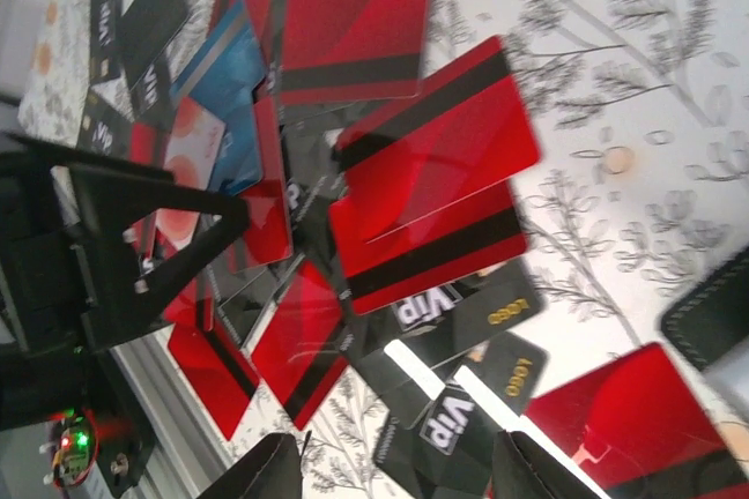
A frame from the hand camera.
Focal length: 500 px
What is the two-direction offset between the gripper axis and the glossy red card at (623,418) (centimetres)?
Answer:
right: 7 centimetres / down: 4 centimetres
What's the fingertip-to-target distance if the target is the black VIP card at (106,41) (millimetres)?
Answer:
411 millimetres
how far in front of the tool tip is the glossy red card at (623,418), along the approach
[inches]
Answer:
2 inches
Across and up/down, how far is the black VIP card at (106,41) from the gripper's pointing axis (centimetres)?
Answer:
left: 23 centimetres / up: 8 centimetres
